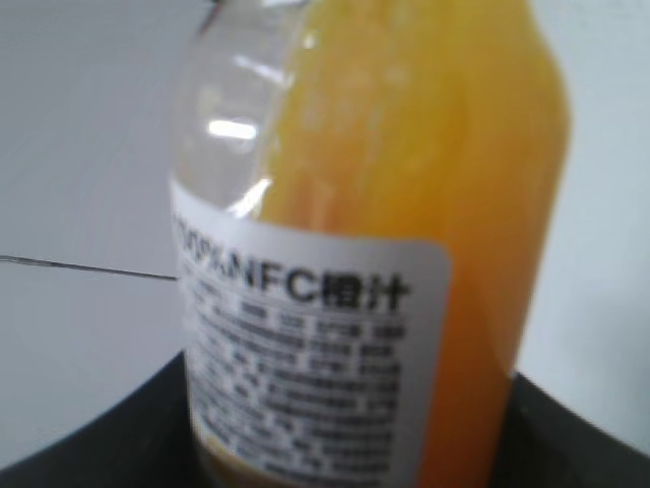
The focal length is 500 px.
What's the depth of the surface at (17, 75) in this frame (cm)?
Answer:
Approximately 34.9 centimeters.
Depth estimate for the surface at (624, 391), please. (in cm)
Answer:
Approximately 14.7 centimeters.
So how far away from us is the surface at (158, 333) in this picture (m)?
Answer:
Approximately 0.399 meters.
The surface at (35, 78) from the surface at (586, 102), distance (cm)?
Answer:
Approximately 34.5 centimeters.
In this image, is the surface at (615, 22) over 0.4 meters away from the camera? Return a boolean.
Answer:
False
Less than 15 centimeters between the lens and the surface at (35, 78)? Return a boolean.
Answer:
False
